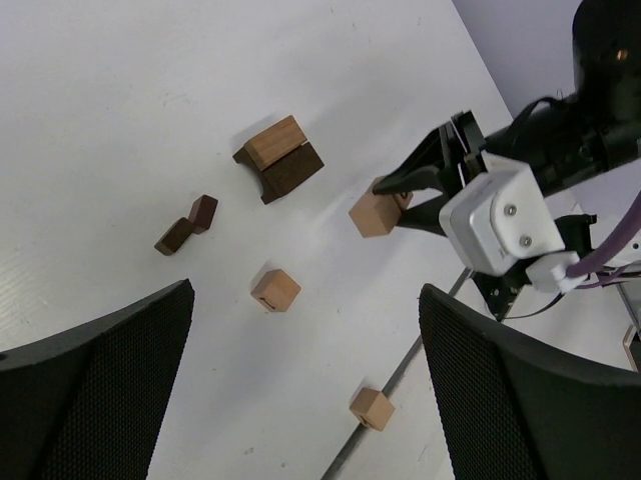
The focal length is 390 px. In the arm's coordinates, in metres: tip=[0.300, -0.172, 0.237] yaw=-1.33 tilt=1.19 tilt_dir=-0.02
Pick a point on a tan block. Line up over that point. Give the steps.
Tan block: at (283, 137)
Going straight down, the gripper lands at: (169, 312)
Gap right in the image ~ 0.080 m
Gap up in the image ~ 0.168 m
Image right, in the arm's axes = (cos(yaw), sin(yaw)) = (cos(-1.33), sin(-1.33)) = (0.238, -0.971)
Image up, in the arm's axes = (-sin(yaw), cos(yaw)) = (0.971, 0.238)
Move = gap right * image right + gap up * image up = 0.080 * (0.238, -0.971) + 0.168 * (0.971, 0.238) = (0.182, -0.038) m
New position = tip + move = (0.300, -0.172) + (0.182, -0.038) = (0.482, -0.210) m
Distance to move = sqrt(0.182**2 + (-0.038)**2) = 0.186 m
Lined up to begin with (within 0.02 m)? 0.186 >= 0.02, so no
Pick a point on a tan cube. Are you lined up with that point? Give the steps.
Tan cube: at (276, 290)
Going straight down, the gripper lands at: (169, 312)
Gap right in the image ~ 0.089 m
Gap up in the image ~ 0.022 m
Image right, in the arm's axes = (cos(yaw), sin(yaw)) = (cos(-1.33), sin(-1.33)) = (0.238, -0.971)
Image up, in the arm's axes = (-sin(yaw), cos(yaw)) = (0.971, 0.238)
Move = gap right * image right + gap up * image up = 0.089 * (0.238, -0.971) + 0.022 * (0.971, 0.238) = (0.043, -0.081) m
New position = tip + move = (0.300, -0.172) + (0.043, -0.081) = (0.343, -0.253) m
Distance to move = sqrt(0.043**2 + (-0.081)**2) = 0.092 m
Lined up (within 0.02 m)? 0.092 >= 0.02, so no
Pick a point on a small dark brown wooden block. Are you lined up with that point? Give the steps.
Small dark brown wooden block: at (203, 209)
Going straight down, the gripper lands at: (169, 312)
Gap right in the image ~ 0.014 m
Gap up in the image ~ 0.087 m
Image right, in the arm's axes = (cos(yaw), sin(yaw)) = (cos(-1.33), sin(-1.33)) = (0.238, -0.971)
Image up, in the arm's axes = (-sin(yaw), cos(yaw)) = (0.971, 0.238)
Move = gap right * image right + gap up * image up = 0.014 * (0.238, -0.971) + 0.087 * (0.971, 0.238) = (0.088, 0.007) m
New position = tip + move = (0.300, -0.172) + (0.088, 0.007) = (0.388, -0.165) m
Distance to move = sqrt(0.088**2 + 0.007**2) = 0.088 m
Lined up (within 0.02 m)? 0.088 >= 0.02, so no
